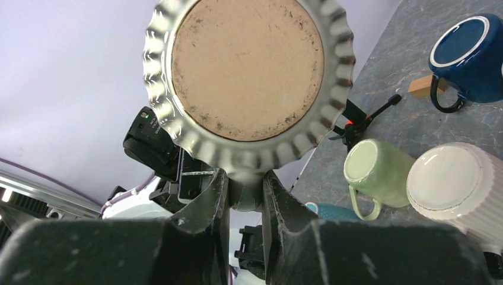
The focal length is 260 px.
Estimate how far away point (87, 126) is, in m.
0.71
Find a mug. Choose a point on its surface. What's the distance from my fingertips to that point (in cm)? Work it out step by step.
Where the fingertips would meet: pixel (247, 172), depth ≈ 15.0 cm
Mug: pixel (465, 62), depth ≈ 31.1 cm
Forward = object depth - fingertip depth = 31.1 - 15.0 = 16.1 cm
Right of the fingertips ≈ 26.5 cm
Down from the fingertips ≈ -11.5 cm
Distance = sqrt(forward^2 + right^2 + down^2) = sqrt(16.1^2 + 26.5^2 + (-11.5)^2) = 33.1 cm
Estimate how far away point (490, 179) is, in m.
0.22
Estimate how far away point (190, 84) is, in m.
0.10
